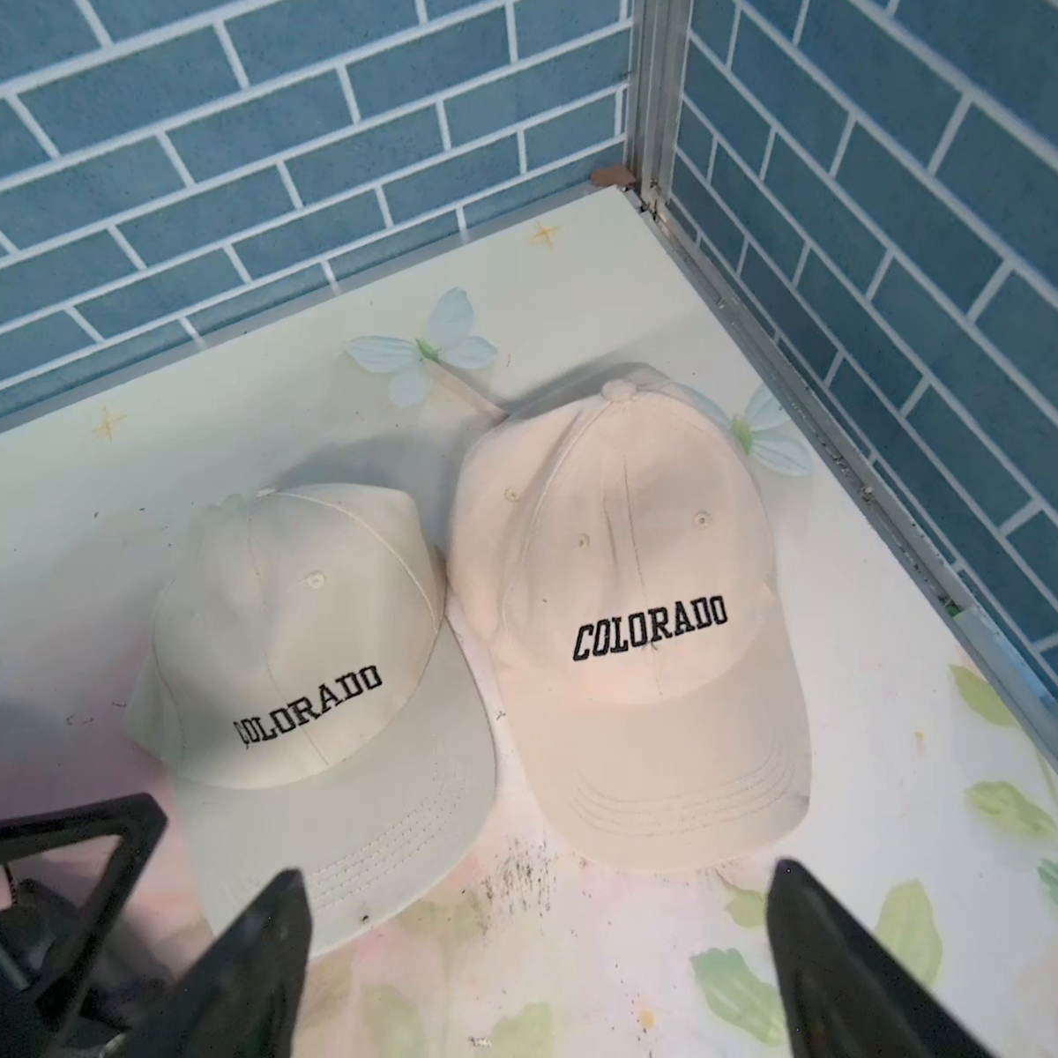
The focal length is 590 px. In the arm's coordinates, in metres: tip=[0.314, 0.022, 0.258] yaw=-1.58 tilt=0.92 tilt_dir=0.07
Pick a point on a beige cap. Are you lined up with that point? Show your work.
Beige cap: pixel (612, 541)
Where the gripper would land if it went straight down: (575, 869)
Gap right in the image ≈ 0.026 m
Gap up in the image ≈ 0.143 m
Image right, in the arm's axes = (cos(yaw), sin(yaw)) = (cos(-1.58), sin(-1.58)) = (-0.009, -1.000)
Image up, in the arm's axes = (-sin(yaw), cos(yaw)) = (1.000, -0.009)
Move = gap right × image right + gap up × image up = 0.026 × (-0.009, -1.000) + 0.143 × (1.000, -0.009) = (0.143, -0.027) m
Target = tip + move = (0.314, 0.022) + (0.143, -0.027) = (0.457, -0.005) m
Distance to move = √(0.143² + (-0.027)²) = 0.146 m
Lined up (within 0.02 m)? 0.146 ≥ 0.02, so no
